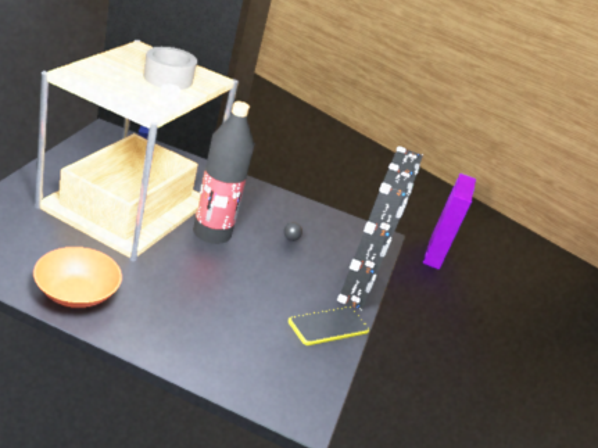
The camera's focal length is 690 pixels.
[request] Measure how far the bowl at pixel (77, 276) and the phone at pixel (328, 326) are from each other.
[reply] 49 centimetres
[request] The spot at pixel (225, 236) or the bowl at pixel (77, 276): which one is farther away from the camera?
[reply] the spot at pixel (225, 236)
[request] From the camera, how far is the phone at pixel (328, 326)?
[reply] 135 centimetres
